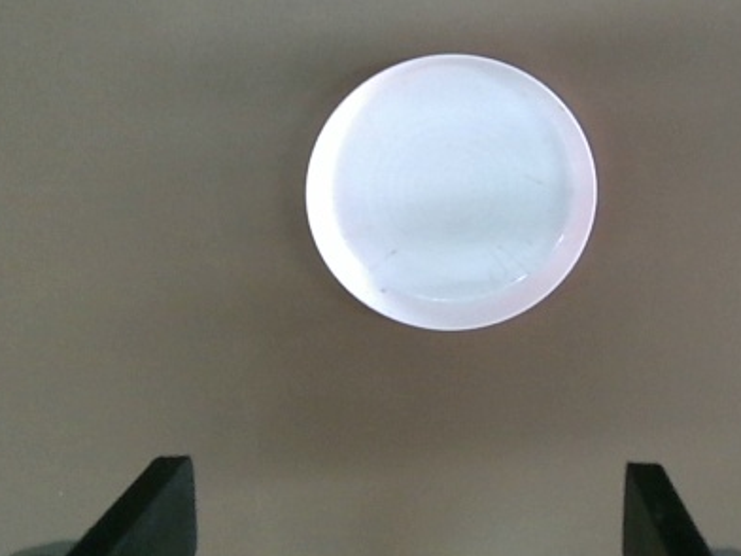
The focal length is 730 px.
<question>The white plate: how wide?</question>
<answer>roughly 18.3 centimeters</answer>
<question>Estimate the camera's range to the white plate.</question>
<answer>roughly 48.2 centimeters</answer>
